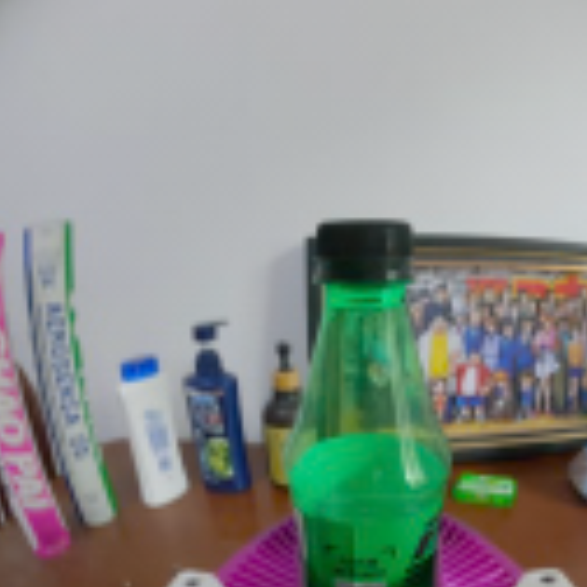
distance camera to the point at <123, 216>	28 inches
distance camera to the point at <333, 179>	26 inches
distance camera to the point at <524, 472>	20 inches
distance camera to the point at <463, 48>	23 inches
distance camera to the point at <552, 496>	17 inches
